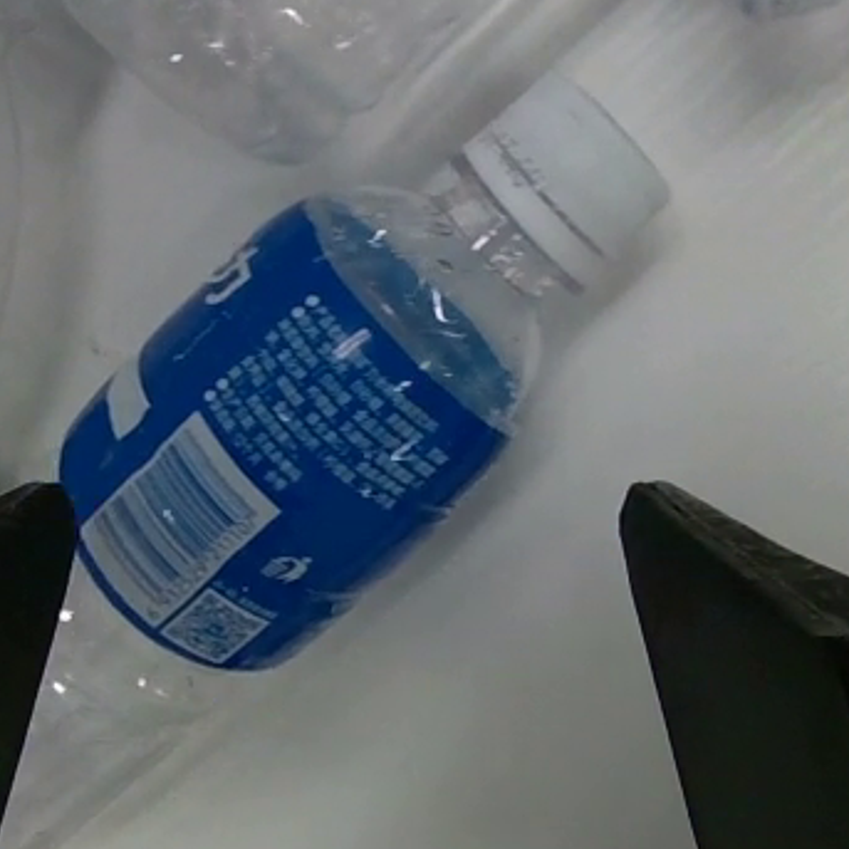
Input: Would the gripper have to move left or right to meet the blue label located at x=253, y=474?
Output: left
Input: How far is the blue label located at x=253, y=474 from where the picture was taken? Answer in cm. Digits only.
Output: 15
